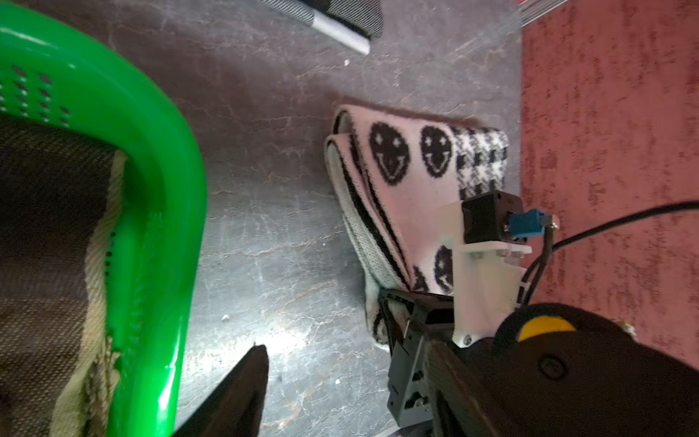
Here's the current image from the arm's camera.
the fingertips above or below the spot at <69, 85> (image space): below
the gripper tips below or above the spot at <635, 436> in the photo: above
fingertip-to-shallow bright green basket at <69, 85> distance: 6.5 inches
